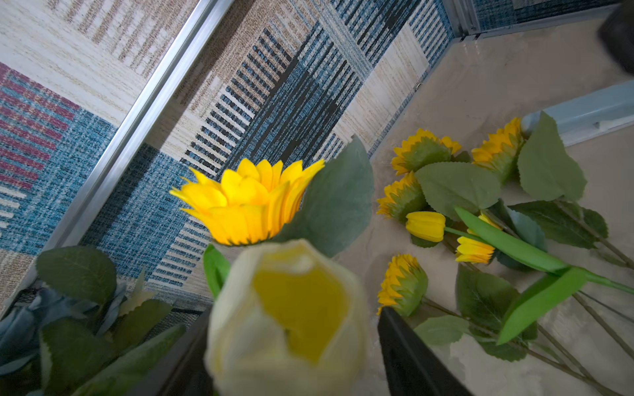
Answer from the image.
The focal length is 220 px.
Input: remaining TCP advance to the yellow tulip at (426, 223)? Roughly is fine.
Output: About 165 millimetres
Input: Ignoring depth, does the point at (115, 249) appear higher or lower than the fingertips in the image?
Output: Higher
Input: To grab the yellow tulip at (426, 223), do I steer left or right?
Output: Right
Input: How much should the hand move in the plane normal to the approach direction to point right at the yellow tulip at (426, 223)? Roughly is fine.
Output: Right by 147 millimetres / down by 67 millimetres
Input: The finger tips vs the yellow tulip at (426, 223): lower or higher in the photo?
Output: Lower
